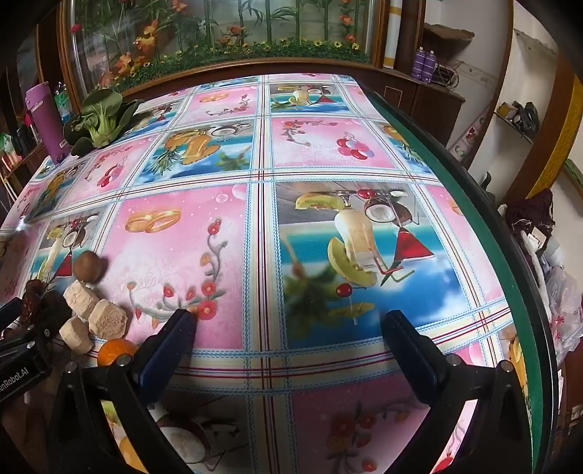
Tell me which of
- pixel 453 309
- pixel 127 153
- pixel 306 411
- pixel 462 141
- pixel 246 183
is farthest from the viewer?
pixel 462 141

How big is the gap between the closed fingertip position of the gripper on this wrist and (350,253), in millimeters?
49

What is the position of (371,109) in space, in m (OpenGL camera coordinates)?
(0.132, 0.217, -0.292)

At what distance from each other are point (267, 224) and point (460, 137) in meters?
1.30

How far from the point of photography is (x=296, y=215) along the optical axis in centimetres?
15.2

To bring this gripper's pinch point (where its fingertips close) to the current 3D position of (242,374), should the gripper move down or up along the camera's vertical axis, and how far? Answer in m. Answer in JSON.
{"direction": "down", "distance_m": 0.024}

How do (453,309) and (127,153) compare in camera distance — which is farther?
(127,153)

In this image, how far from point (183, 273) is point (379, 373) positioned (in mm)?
123

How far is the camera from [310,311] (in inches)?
4.44

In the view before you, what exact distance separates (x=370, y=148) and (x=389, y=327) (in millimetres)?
191

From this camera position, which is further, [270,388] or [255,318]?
[255,318]

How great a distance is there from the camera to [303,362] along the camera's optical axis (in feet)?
0.32

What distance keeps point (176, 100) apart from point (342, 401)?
47.8cm

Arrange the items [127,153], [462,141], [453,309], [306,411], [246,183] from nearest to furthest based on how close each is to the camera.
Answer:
[306,411]
[453,309]
[246,183]
[127,153]
[462,141]

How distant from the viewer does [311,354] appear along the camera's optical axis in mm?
100

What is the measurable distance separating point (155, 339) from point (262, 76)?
0.46 meters

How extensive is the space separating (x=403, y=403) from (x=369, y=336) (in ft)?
0.14

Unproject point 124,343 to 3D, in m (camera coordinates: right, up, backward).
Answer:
(-0.079, -0.047, -0.079)

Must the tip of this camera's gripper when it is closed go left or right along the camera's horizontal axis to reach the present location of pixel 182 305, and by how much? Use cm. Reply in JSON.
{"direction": "left", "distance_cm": 6.1}

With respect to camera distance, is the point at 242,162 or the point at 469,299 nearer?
the point at 469,299

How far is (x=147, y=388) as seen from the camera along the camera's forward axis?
55mm

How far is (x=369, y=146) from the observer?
21.5 centimetres

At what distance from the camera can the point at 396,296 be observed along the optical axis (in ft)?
0.38

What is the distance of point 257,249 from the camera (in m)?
0.14

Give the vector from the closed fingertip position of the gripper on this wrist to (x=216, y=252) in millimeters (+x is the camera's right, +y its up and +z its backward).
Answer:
(-46, 33, -5)

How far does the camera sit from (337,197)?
0.538 ft

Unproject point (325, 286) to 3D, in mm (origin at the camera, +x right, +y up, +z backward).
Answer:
(20, -22, -121)
